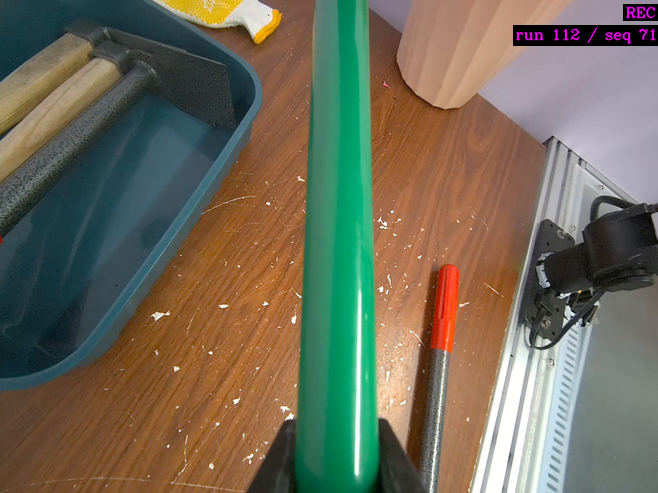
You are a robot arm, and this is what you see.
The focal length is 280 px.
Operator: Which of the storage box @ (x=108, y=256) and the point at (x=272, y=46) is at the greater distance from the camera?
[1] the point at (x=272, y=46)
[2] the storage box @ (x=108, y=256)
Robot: [1] the point at (x=272, y=46)
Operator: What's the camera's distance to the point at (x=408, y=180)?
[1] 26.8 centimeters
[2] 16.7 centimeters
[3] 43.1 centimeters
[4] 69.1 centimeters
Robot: [3] 43.1 centimeters
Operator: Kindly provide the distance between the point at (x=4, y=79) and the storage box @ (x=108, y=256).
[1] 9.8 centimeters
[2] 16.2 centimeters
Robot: [2] 16.2 centimeters
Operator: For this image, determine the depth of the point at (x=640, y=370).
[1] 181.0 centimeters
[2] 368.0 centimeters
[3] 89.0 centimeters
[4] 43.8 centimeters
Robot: [4] 43.8 centimeters
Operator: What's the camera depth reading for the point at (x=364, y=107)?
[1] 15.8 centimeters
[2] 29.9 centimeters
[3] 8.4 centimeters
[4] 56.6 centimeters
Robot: [3] 8.4 centimeters
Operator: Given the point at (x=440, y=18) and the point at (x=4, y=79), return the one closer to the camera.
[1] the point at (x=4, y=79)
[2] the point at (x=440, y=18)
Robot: [1] the point at (x=4, y=79)
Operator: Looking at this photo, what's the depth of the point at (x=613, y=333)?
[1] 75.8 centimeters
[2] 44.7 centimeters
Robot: [2] 44.7 centimeters
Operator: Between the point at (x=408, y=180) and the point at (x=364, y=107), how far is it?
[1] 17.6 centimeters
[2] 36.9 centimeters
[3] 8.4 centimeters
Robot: [2] 36.9 centimeters
